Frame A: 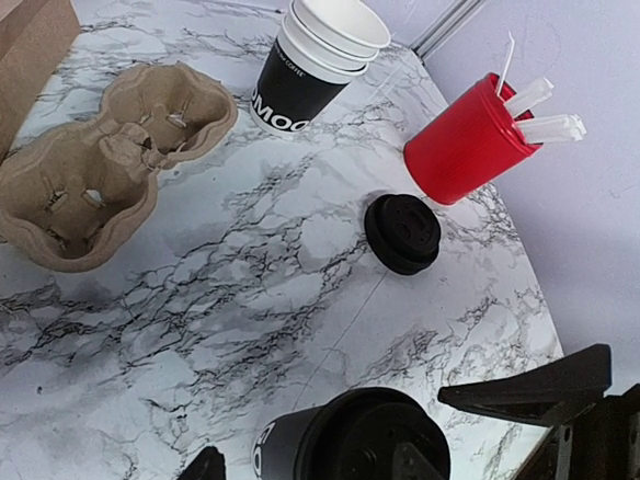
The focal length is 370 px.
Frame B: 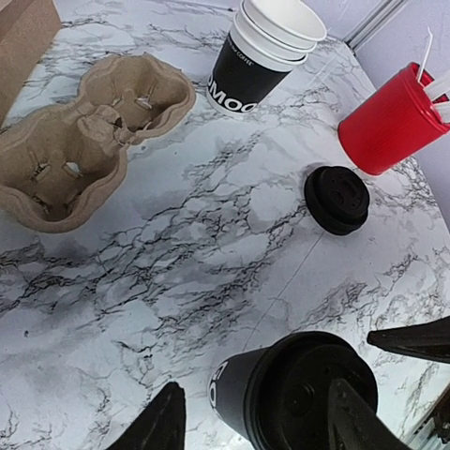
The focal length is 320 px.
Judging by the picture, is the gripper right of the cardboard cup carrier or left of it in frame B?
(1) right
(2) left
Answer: (1) right
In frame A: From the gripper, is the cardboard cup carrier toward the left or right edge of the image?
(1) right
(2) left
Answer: (2) left
